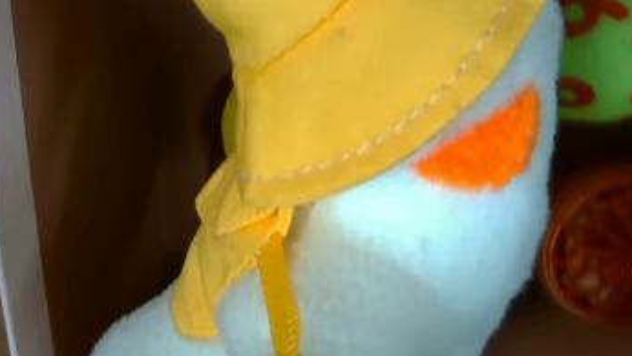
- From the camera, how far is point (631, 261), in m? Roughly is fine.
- 0.17 m
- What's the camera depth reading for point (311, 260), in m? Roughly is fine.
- 0.07 m
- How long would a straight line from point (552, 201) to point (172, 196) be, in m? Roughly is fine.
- 0.12 m
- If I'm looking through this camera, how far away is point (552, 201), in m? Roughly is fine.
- 0.17 m
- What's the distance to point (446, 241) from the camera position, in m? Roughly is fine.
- 0.07 m
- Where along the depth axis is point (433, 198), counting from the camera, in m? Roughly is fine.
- 0.07 m
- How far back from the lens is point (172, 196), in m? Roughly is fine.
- 0.20 m
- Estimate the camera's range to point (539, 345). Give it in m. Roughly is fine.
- 0.21 m
